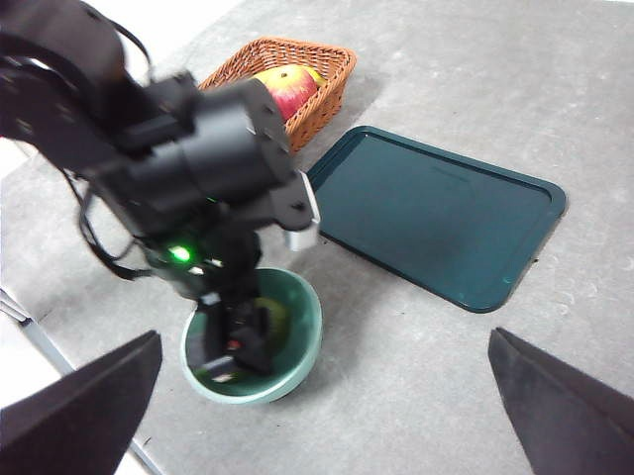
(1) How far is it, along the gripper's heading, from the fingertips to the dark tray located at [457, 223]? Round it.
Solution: 32 cm
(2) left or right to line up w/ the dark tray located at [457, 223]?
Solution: right
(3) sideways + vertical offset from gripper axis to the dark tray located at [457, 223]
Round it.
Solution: right by 13 cm and down by 8 cm
